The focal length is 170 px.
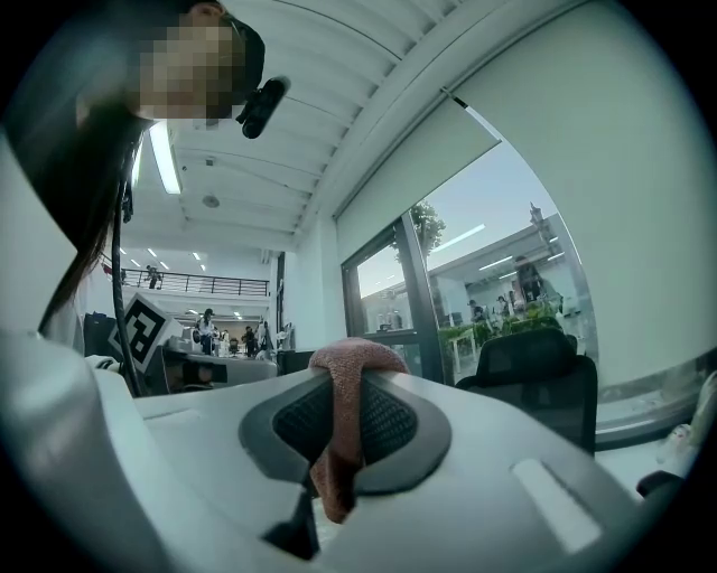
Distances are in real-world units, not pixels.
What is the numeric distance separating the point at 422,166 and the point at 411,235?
508 mm

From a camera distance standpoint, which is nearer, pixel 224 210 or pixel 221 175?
pixel 221 175

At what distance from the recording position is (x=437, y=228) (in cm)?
97.8

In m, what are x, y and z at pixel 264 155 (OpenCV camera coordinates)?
(-0.975, -1.381, 1.449)

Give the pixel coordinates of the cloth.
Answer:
[340,421]

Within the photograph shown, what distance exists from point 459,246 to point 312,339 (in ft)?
5.93

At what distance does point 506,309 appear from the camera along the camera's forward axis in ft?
2.07

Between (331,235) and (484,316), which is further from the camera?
(331,235)

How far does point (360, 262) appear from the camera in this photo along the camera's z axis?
177.1cm

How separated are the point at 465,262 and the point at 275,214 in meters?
2.60

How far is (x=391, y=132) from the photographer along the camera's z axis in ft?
3.77

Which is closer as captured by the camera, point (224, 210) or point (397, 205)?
point (397, 205)

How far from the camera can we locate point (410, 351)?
116.0 centimetres

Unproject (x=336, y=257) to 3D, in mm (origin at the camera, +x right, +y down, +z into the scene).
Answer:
(-220, -290, 2003)

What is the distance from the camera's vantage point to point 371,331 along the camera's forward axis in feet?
5.15

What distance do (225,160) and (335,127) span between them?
1.25 meters

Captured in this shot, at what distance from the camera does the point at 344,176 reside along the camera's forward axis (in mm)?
1609

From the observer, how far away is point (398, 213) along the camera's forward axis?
1207 millimetres

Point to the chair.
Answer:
(541, 376)
